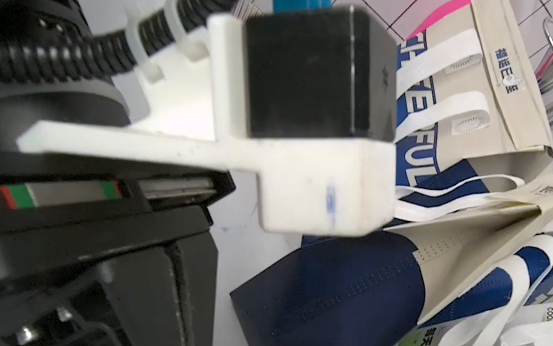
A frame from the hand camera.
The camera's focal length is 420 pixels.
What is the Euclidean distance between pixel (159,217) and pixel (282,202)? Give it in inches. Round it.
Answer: About 2 inches.
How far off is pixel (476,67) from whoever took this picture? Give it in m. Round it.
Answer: I'd say 0.38 metres.
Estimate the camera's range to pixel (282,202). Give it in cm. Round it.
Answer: About 10 centimetres from the camera.
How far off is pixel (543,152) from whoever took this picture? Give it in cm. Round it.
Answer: Roughly 30 centimetres.
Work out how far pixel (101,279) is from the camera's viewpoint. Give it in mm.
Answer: That's 124 millimetres.
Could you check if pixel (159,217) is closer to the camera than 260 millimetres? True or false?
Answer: True.
